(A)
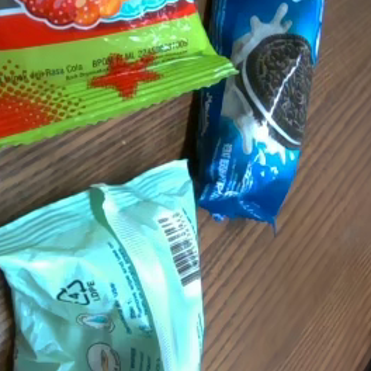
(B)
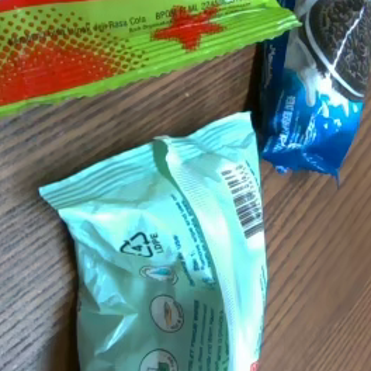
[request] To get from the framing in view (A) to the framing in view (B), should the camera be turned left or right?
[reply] left
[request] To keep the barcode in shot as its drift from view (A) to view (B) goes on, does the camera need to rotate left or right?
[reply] right
